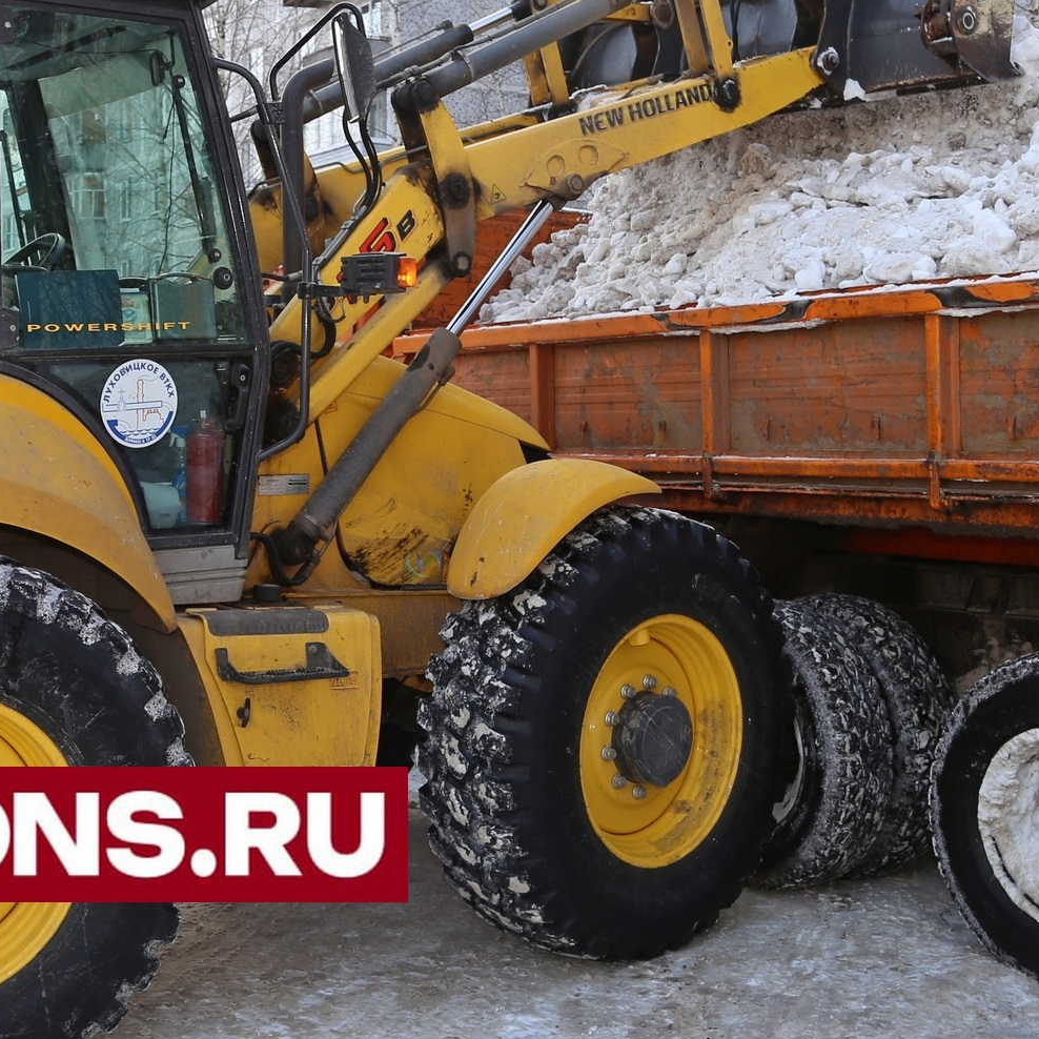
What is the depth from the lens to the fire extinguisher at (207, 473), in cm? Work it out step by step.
Edge pixels: (206, 408), (202, 525)
Physical span parallel to the image plane ≈ 28.4 cm
Apparent span = √((206 - 202)² + (525 - 408)²) = 117 px
Focal length ≈ 1810 px
Depth = focal length · physical span / apparent span = 1810 · 28.4 / 117 = 439.4 cm
